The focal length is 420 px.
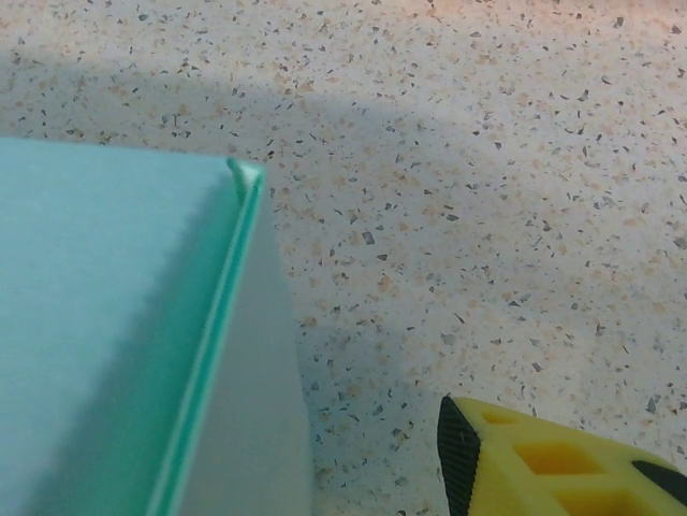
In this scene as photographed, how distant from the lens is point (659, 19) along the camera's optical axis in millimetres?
153

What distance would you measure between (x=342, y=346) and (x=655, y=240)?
106mm

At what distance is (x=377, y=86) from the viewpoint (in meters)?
0.15

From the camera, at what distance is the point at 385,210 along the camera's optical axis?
0.14 m

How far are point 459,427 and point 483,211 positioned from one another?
0.08 m

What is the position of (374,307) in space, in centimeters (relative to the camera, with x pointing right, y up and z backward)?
(0.9, -1.4, -13.1)

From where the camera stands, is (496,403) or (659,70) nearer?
(496,403)

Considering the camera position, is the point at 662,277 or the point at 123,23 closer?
the point at 662,277

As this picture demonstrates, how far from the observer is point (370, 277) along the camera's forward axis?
133 millimetres

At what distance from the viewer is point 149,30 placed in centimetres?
15.7

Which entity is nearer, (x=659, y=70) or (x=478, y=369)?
(x=478, y=369)

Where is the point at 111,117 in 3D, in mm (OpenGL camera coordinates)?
(-83, 51, -148)

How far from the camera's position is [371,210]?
13.9cm

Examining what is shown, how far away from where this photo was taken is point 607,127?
14.4cm

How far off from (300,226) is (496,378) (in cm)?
7.7

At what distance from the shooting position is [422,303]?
13.1cm

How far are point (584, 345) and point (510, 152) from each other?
0.219 feet
